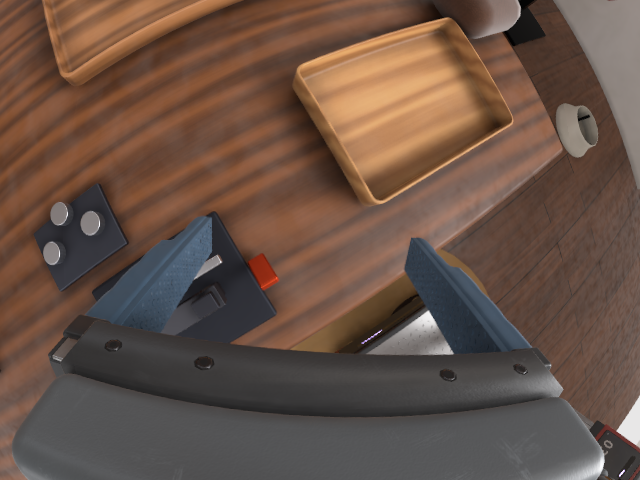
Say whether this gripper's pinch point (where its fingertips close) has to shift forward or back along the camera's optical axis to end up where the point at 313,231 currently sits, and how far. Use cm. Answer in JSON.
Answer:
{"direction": "forward", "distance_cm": 24.6}

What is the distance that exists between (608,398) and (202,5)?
3.476 meters

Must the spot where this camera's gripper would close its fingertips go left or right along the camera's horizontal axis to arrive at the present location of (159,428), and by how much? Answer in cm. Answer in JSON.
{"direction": "left", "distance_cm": 2.3}

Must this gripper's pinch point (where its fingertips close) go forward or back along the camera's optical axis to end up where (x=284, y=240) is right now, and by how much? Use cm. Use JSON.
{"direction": "forward", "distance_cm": 23.8}

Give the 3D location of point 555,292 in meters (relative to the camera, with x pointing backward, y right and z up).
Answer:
(-1.549, 1.375, -0.306)

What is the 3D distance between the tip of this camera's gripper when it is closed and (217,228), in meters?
0.244

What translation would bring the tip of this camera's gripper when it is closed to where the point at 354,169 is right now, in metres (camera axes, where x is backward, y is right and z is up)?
(-0.207, 0.050, 0.094)

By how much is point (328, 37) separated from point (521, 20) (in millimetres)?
1953

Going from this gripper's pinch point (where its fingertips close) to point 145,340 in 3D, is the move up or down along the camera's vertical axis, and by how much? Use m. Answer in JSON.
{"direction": "down", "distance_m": 0.022}

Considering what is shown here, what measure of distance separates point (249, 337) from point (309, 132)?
0.994 feet

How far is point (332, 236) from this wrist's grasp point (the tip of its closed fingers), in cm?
25.3

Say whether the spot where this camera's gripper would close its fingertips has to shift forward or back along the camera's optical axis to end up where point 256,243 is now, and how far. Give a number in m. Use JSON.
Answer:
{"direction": "forward", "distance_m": 0.230}

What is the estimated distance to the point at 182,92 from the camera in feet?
1.350

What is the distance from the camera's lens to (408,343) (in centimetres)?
112.7

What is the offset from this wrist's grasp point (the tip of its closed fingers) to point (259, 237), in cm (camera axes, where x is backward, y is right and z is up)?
(-23.1, -7.7, 0.6)

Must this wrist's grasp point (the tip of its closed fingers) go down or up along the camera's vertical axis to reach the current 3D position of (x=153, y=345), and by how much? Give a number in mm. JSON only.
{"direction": "down", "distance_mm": 23}

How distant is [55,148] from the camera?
37.0cm

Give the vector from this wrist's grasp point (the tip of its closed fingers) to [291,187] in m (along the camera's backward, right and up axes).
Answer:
(-0.239, -0.034, 0.075)

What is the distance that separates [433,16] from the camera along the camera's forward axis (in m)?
0.496

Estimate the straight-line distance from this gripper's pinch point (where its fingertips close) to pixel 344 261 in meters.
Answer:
0.261
